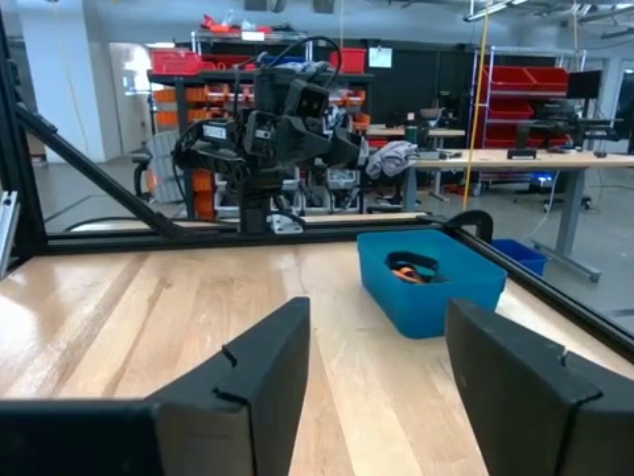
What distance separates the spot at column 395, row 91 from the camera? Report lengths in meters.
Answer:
4.346 meters
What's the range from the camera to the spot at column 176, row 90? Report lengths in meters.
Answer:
2.602 meters
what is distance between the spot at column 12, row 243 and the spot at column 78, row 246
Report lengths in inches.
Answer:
3.5 inches
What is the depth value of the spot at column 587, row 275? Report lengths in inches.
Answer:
105.5 inches
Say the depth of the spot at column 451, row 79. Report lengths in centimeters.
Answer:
436.6 centimeters
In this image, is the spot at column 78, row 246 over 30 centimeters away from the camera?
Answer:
Yes
